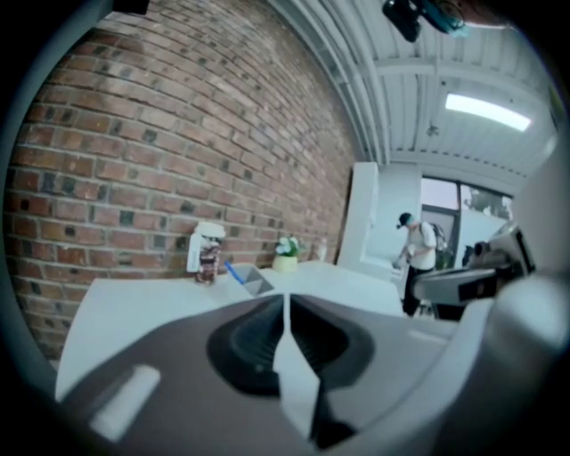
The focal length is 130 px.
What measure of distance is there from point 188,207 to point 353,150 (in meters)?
1.96

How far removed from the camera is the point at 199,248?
32.5 cm

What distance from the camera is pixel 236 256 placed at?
52.7cm

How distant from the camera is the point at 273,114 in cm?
52.5

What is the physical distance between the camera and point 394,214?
2035 millimetres

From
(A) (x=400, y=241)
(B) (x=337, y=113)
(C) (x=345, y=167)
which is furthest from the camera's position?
(A) (x=400, y=241)

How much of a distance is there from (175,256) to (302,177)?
0.74 m

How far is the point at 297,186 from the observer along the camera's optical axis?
761 millimetres

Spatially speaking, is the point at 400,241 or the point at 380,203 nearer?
the point at 400,241

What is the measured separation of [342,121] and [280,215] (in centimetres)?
135.4

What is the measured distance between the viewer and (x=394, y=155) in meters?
2.05

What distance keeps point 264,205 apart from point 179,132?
1.381ft

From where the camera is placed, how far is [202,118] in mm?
320

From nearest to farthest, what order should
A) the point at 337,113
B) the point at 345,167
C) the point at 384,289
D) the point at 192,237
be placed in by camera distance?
the point at 192,237 < the point at 384,289 < the point at 337,113 < the point at 345,167

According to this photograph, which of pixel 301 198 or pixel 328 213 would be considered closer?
pixel 301 198

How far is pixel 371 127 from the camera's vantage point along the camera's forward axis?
4.432 ft

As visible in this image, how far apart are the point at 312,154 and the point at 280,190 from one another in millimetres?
396

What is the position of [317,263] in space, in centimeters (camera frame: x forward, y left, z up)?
(96.1, -23.8, -25.6)

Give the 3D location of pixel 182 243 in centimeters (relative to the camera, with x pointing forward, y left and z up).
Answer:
(36.2, 32.5, -4.7)

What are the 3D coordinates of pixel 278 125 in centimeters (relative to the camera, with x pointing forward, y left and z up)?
(56.0, 3.4, 50.6)

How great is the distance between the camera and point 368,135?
161.1 cm

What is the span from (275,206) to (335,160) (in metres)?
0.87
